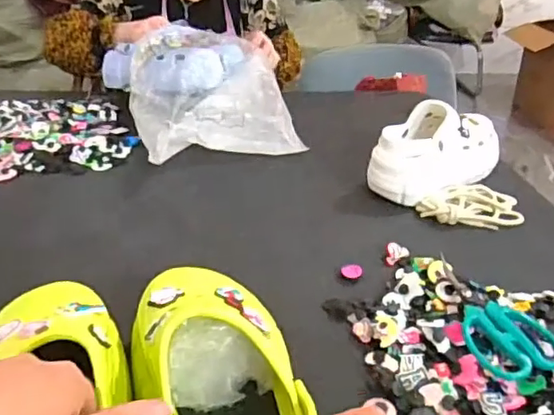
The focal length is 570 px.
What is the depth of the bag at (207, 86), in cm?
98.6
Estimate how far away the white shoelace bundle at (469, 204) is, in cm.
78.0
